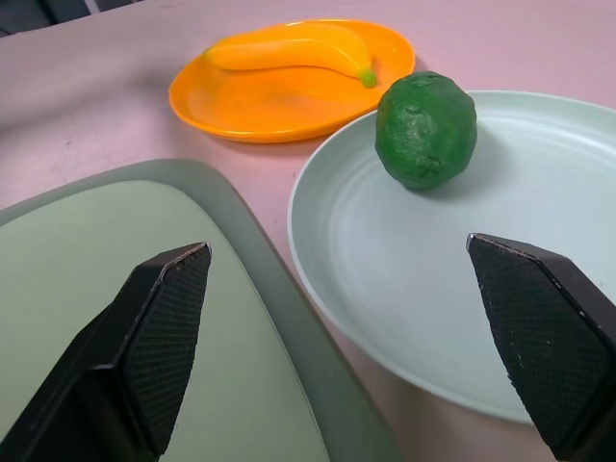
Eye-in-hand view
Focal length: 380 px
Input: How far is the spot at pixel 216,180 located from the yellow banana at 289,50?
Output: 17.5 cm
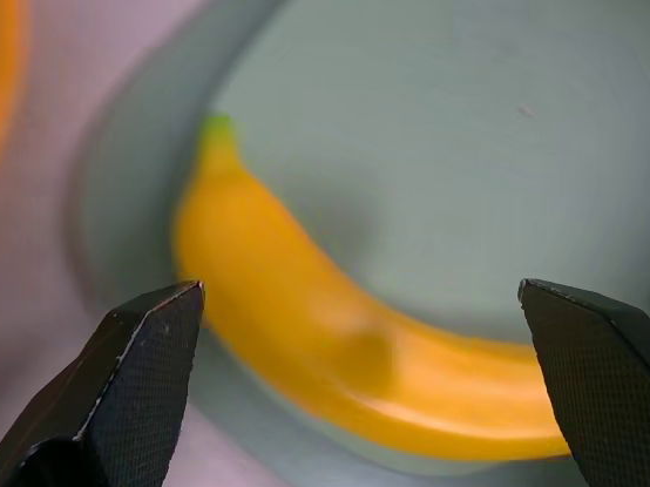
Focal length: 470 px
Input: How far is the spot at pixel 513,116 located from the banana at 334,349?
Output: 13.6 cm
